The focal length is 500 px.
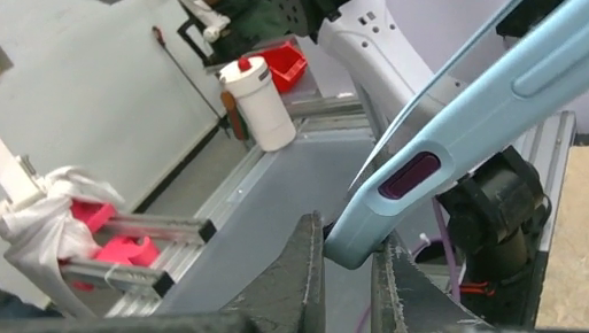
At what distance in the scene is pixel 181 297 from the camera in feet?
2.38

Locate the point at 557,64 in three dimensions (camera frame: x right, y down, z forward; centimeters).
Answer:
(4.4, -1.7, 7.9)

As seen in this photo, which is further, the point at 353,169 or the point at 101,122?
the point at 101,122

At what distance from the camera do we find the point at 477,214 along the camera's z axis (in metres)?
0.43

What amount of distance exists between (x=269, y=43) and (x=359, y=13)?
1.09 meters

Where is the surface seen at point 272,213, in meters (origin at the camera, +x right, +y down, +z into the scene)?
(-0.032, 0.074, 0.798)

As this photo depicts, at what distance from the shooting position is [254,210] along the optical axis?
2.721 ft

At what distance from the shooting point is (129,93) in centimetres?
282.2

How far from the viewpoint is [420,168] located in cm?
10.2

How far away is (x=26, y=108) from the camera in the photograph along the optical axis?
94.04 inches

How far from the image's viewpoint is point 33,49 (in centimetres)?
243.1

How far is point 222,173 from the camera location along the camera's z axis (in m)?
2.83

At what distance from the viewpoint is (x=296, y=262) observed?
105 millimetres

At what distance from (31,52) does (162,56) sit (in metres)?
0.75

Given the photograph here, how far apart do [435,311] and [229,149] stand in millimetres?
3020

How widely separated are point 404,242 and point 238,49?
3.836 feet

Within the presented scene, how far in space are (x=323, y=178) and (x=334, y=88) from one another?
37.7 cm

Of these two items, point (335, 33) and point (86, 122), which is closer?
point (335, 33)

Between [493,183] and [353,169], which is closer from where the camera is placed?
[493,183]

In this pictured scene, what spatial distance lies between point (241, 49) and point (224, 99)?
76.7 cm

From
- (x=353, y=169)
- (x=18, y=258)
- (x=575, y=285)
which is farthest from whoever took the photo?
(x=18, y=258)

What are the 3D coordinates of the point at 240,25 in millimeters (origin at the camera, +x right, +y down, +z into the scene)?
(-167, -448, 1621)

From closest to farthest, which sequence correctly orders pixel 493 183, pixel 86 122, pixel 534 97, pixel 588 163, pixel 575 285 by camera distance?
pixel 534 97 → pixel 493 183 → pixel 575 285 → pixel 588 163 → pixel 86 122
